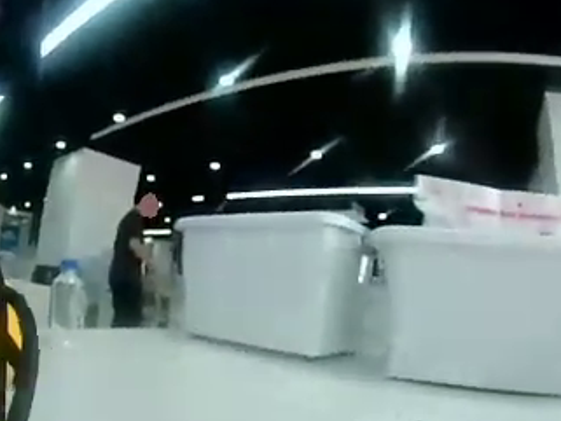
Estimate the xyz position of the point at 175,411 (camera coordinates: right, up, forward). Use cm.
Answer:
(-10.1, -18.5, 30.0)

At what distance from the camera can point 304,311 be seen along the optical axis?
67.6cm

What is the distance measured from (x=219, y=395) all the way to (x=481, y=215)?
0.484 metres

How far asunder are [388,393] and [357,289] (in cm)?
34.6

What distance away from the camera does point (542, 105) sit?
250.4 cm

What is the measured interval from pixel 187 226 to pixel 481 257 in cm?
62.7

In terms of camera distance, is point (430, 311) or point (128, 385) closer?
point (128, 385)

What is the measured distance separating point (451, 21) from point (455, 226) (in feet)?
8.476

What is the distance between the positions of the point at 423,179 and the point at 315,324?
33.0cm

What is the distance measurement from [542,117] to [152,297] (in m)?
3.850

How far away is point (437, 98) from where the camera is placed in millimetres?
3314

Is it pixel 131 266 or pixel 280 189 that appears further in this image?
pixel 280 189

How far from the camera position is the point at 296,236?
698mm

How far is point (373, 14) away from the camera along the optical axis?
8.380 feet

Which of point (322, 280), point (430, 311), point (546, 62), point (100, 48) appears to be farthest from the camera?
point (100, 48)

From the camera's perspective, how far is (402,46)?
2.638 m

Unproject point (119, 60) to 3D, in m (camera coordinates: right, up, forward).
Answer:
(-1.612, 1.600, 3.313)

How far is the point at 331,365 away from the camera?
0.620 metres

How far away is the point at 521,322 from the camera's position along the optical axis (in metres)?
0.444

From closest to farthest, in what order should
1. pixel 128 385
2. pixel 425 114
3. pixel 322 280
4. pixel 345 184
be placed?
pixel 128 385 → pixel 322 280 → pixel 425 114 → pixel 345 184

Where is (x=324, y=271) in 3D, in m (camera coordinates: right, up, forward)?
(0.081, -0.113, 0.674)

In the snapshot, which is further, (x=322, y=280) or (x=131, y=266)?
(x=131, y=266)

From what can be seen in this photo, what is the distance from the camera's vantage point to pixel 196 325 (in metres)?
0.804
